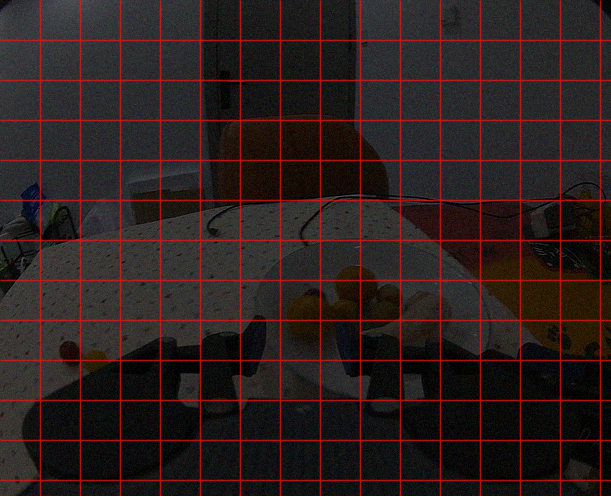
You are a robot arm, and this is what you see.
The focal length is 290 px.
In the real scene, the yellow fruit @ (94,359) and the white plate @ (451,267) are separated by 357 mm, point to point.
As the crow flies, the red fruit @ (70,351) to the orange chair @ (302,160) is 640 mm.
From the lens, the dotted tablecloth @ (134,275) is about 324 mm away.
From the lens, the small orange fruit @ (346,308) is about 242 mm away.
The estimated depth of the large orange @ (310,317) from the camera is 220 mm.
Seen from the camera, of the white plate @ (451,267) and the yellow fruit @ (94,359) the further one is the white plate.
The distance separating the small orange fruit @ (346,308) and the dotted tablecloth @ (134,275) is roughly 271 mm.
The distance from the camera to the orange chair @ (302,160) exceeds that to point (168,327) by 440 mm.
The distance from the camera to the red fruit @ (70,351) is 189 mm.
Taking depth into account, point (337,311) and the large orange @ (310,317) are 31 mm apart.
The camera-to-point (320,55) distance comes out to 1374 mm.
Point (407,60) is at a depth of 1004 mm.
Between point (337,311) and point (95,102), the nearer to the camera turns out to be point (337,311).
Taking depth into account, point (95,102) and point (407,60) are 1673 mm apart.
